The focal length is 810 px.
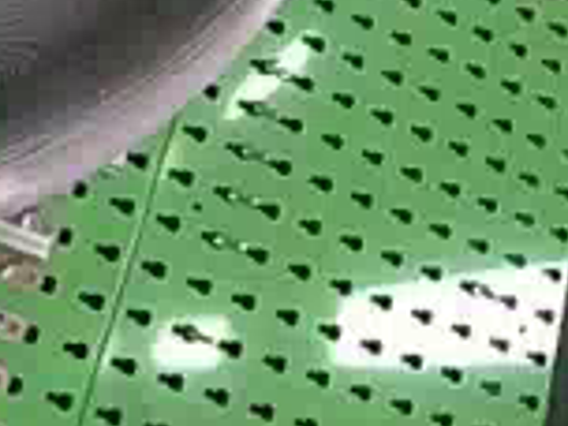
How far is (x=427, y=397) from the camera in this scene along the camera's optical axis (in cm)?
89.9

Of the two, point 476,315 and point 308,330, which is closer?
point 308,330

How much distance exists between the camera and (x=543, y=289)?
3.243ft

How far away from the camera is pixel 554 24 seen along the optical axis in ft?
3.513

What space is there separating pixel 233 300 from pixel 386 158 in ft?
0.799

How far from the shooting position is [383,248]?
911mm

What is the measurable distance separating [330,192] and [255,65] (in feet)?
0.521

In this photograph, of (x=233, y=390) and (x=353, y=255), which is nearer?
(x=233, y=390)

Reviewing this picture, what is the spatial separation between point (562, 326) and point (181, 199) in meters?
0.533

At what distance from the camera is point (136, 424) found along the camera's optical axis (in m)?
0.759

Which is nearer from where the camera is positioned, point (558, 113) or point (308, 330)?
point (308, 330)

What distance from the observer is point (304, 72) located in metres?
0.908

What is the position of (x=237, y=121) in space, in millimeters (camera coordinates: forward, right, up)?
(863, -52, 96)

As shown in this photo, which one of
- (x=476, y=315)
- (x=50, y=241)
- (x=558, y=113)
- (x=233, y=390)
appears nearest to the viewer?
(x=50, y=241)

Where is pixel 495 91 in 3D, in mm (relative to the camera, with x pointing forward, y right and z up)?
(1012, 238, 141)

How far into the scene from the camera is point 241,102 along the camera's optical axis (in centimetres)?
87.4

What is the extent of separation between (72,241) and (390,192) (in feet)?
1.176

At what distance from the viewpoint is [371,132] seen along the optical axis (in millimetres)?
931

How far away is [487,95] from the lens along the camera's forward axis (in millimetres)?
1007

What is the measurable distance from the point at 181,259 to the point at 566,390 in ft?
1.764

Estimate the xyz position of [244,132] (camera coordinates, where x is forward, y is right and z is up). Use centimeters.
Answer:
(86.4, -4.4, 8.5)

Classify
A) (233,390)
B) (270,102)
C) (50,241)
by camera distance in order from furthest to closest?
(270,102) > (233,390) > (50,241)

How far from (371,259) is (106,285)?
0.964 ft
